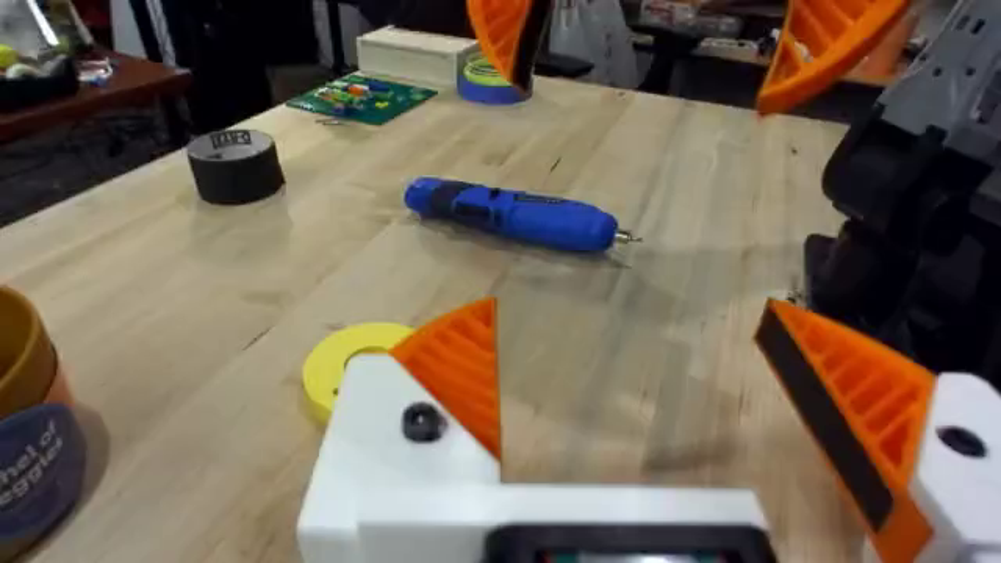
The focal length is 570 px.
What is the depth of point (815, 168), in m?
0.715
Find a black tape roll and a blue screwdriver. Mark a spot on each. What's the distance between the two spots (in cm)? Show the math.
Black tape roll: pixel (235, 164), depth ≈ 57.1 cm
Blue screwdriver: pixel (509, 215), depth ≈ 52.5 cm
Difference across the image ≈ 27.9 cm
Depth difference = 57.1 − 52.5 = 4.6 cm
Total distance = √(difference across the image² + depth difference²) = √(27.9² + 4.6²) = 28.3 cm
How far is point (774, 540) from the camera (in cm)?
30.7
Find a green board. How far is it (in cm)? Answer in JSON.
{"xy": [360, 96], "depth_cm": 86.9}
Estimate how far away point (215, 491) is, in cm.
32.1
